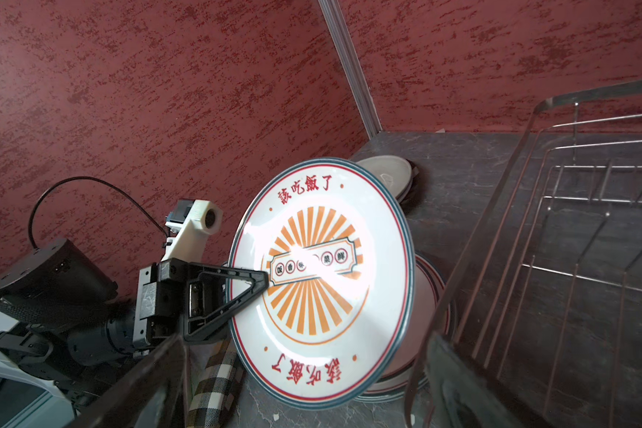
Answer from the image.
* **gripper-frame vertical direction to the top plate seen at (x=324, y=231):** down
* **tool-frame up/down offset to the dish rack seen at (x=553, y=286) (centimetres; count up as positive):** -10.0
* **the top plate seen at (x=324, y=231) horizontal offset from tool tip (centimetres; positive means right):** 2.1
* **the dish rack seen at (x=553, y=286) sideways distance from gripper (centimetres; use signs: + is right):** 26.9
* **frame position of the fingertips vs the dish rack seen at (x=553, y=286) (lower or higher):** lower
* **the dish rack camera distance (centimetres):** 26.2
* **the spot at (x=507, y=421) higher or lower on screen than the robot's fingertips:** lower
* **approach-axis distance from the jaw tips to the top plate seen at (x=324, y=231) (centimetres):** 11.6
